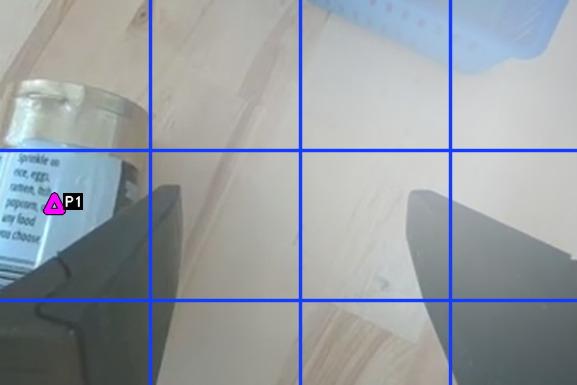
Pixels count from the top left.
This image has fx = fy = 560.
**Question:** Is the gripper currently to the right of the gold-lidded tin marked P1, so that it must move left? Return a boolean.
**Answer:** True

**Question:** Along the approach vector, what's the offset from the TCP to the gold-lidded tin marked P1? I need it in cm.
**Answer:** 7.1

